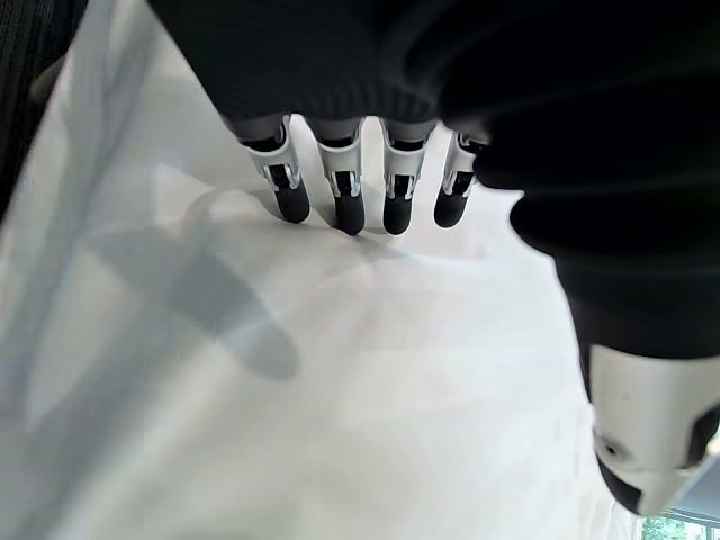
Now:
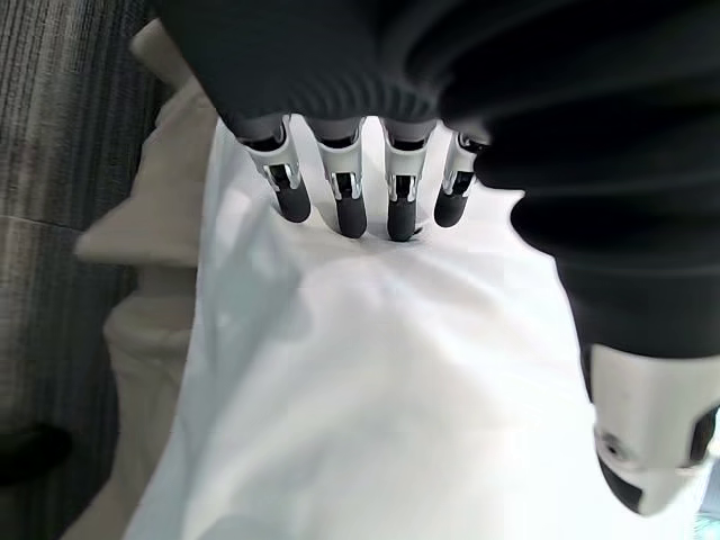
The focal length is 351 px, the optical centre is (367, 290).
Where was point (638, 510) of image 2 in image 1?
on the gripper
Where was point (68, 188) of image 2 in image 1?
out of view
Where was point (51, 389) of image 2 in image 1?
out of view
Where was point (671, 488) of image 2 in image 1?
on the gripper
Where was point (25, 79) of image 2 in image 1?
out of view
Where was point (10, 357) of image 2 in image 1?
out of view
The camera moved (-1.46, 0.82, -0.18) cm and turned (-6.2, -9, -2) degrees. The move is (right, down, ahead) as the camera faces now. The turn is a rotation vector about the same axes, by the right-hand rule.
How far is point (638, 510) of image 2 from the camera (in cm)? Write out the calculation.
Same point in image 1: it moves with the camera, so can't triangulate
Estimated depth ≈ 8.2 cm
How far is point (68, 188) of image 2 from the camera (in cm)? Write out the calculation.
Same point in image 1: out of view, so can't triangulate
Estimated depth ≈ 48.9 cm
